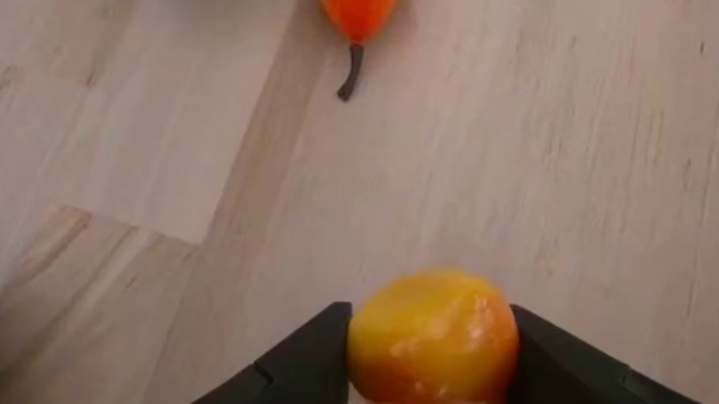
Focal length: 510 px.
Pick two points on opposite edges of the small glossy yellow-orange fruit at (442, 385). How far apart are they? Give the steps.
Actual size ≈ 2.8 cm
Edges: (349, 370), (504, 395)
Size in pixels = √((504 - 349)² + (395 - 370)²) = 157 px
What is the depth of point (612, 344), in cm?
12.2
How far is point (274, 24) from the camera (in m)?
0.146
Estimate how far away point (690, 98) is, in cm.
13.7
